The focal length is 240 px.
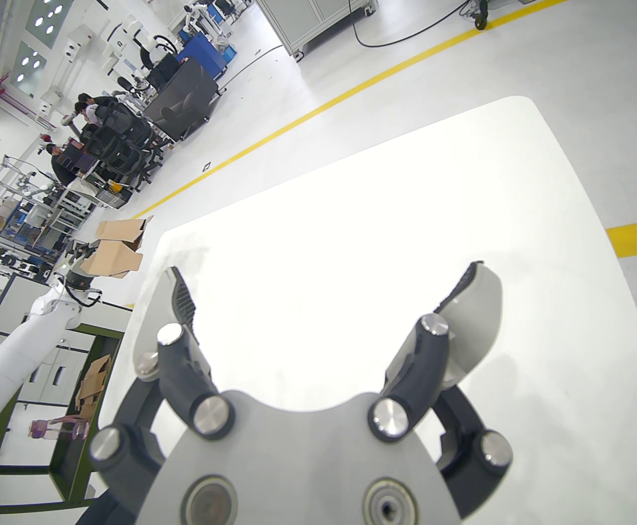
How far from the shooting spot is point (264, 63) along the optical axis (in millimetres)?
3413

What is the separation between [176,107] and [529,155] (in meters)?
3.686

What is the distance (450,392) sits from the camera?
80mm

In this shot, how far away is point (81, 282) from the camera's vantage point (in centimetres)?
55.6

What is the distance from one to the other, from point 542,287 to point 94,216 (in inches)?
237.95

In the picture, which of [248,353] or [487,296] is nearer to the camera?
[487,296]

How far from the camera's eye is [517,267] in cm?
25.2

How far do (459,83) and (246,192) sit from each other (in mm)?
1568

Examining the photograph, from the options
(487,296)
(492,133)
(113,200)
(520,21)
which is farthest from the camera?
(113,200)

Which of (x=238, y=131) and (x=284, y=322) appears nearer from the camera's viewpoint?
(x=284, y=322)

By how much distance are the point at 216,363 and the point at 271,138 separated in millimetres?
2079

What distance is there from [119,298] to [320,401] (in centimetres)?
275.1

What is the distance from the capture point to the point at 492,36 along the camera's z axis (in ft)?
4.041

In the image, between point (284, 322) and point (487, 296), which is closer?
point (487, 296)

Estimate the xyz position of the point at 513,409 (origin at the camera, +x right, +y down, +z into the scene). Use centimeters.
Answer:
(19.7, 15.3, 20.6)

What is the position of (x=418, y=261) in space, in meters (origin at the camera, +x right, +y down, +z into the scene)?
(0.149, 0.015, 0.320)

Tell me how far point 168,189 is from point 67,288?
2879mm

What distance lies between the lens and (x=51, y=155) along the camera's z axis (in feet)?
10.125

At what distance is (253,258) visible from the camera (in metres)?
0.514

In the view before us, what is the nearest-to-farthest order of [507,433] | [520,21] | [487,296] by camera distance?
[487,296], [507,433], [520,21]

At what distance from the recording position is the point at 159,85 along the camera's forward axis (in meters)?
2.713

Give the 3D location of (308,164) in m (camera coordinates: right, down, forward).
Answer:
(-0.009, -0.604, 1.642)

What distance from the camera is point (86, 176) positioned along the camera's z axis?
3.146m
